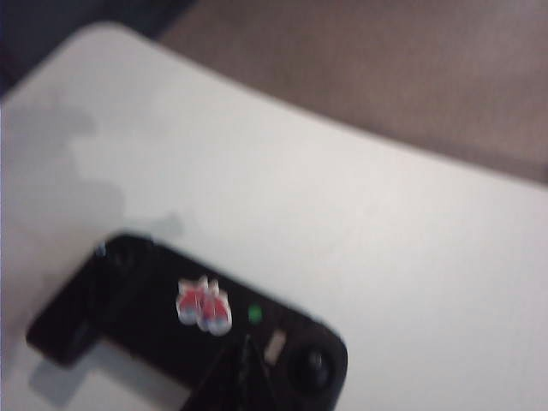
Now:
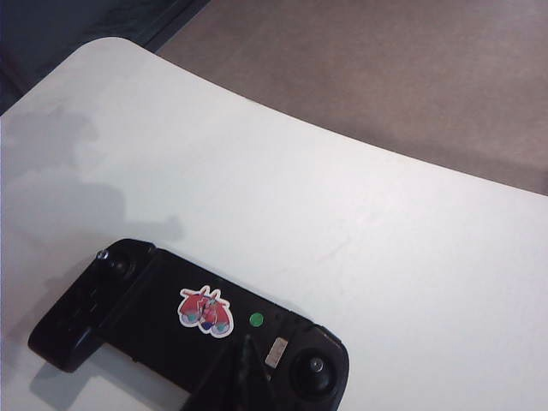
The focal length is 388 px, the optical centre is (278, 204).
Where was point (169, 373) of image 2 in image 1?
[169, 368]
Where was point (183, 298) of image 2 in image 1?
[182, 295]
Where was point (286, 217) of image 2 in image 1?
[285, 212]
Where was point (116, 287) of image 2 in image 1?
[114, 282]
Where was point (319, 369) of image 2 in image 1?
[318, 364]
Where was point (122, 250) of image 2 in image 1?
[120, 245]
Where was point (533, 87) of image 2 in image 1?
[533, 80]
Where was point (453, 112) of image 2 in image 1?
[452, 105]
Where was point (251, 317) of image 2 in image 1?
[250, 312]
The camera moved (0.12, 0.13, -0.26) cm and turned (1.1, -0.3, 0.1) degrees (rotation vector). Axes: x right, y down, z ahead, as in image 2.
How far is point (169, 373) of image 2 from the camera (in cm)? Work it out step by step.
Same point in image 1: (169, 368)
Lens distortion: small
With the camera's turn undone = (169, 368) rotated by (-1.1, 0.3, -0.1) degrees = (171, 377)
Disparity in y = 377 - 373 = 4 px, too small to triangulate
Depth by eye: about 26.7 cm
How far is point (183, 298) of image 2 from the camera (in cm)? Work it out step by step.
Same point in image 1: (182, 295)
Lens distortion: small
With the camera's turn undone = (182, 295) rotated by (-1.1, 0.3, -0.1) degrees = (184, 303)
Disparity in y = 303 - 298 = 5 px, too small to triangulate
Depth by eye: about 29.7 cm
